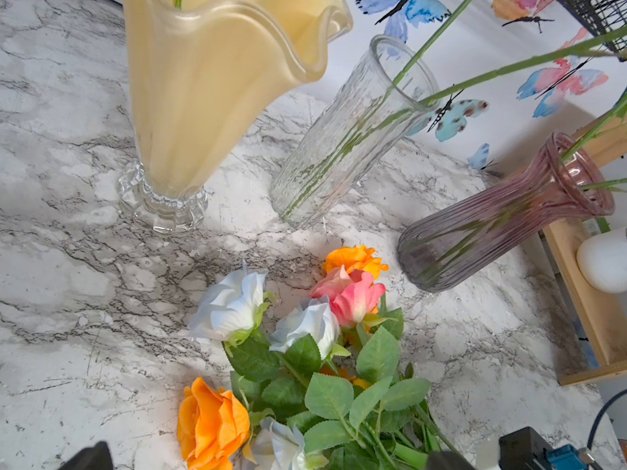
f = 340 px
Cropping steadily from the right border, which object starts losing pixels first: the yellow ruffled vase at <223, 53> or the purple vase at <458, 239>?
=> the purple vase
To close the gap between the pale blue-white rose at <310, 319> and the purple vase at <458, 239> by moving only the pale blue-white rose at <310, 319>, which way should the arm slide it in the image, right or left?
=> right
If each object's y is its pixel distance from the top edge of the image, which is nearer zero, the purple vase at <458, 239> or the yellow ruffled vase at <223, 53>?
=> the yellow ruffled vase
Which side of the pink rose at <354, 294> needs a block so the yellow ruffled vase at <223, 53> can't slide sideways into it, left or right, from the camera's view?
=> left
